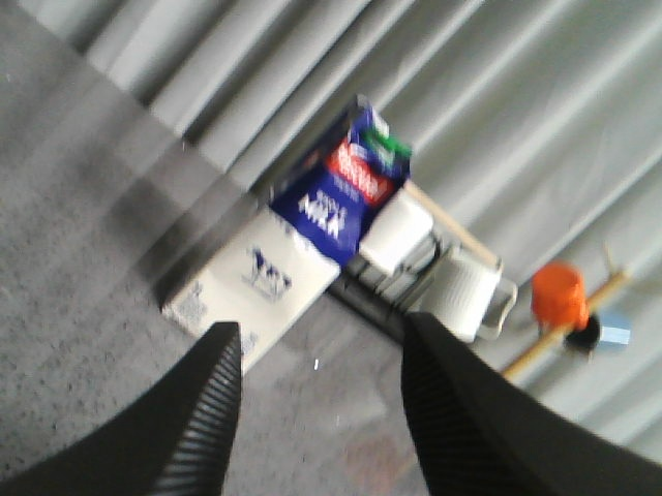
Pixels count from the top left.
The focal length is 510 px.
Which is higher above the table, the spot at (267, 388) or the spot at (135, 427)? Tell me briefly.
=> The one that's higher is the spot at (135, 427).
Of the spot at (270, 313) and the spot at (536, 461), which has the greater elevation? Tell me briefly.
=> The one that's higher is the spot at (536, 461).
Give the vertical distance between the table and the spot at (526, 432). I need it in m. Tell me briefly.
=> Measured up from the table, the spot at (526, 432) is at 0.166 m.
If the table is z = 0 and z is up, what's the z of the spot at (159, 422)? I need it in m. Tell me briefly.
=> The spot at (159, 422) is 0.129 m above the table.
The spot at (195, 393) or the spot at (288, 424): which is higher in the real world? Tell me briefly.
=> The one that's higher is the spot at (195, 393).
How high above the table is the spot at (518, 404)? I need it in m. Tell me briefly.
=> The spot at (518, 404) is 0.166 m above the table.
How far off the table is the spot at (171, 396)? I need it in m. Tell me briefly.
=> Relative to the table, the height of the spot at (171, 396) is 0.129 m.
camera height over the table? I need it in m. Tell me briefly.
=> The camera is 0.181 m above the table.
